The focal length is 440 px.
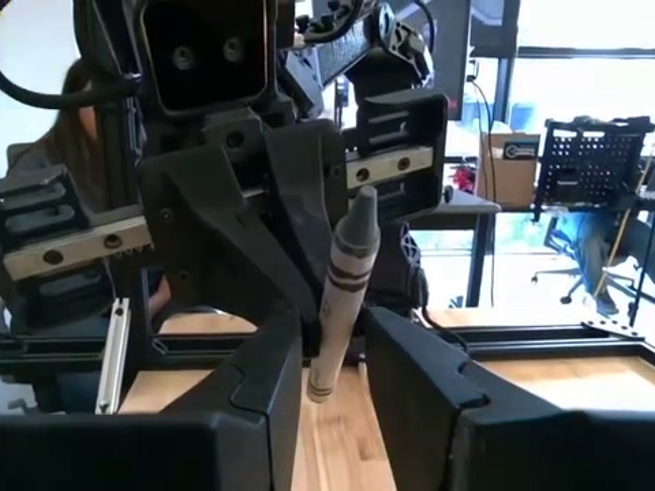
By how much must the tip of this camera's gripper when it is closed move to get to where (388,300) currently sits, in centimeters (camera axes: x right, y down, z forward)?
(7.7, 5.5, 49.0)

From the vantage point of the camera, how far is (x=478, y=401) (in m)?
0.062

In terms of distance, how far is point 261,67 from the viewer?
0.171 meters

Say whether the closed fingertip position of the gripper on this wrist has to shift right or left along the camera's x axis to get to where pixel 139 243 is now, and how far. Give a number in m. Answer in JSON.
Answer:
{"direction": "left", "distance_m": 0.072}

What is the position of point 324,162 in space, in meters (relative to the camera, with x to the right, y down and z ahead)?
(-0.002, -0.030, 0.160)

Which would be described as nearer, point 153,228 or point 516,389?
point 516,389

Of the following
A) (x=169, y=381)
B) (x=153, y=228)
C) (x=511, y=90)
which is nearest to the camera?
(x=153, y=228)

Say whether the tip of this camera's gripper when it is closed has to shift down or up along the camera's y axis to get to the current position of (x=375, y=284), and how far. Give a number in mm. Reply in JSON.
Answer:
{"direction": "down", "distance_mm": 33}

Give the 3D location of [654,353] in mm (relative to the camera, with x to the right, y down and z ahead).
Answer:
(465, 155, 659)

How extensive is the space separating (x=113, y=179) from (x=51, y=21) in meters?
2.750

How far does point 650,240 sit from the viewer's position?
276.9cm

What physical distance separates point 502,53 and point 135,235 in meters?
3.807

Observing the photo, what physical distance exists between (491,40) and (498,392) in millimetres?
3828

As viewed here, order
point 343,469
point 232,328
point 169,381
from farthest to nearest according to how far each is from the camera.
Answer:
point 232,328 > point 169,381 > point 343,469

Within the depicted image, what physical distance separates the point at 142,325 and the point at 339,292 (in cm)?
54.3

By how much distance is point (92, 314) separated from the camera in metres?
0.168

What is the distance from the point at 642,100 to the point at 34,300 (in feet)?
14.934

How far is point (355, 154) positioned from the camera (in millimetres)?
189

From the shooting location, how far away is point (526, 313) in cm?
78.5

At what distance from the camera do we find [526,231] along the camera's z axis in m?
3.517

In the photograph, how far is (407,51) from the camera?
1.500ft

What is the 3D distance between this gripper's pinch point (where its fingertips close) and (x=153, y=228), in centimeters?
7.4

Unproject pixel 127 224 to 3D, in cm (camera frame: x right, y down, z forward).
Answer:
(-7.2, -0.8, 15.4)

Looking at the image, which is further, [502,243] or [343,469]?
[502,243]

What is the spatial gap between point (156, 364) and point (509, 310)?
594 mm

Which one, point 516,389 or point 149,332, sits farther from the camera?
point 149,332

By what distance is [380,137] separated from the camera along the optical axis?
0.193 m
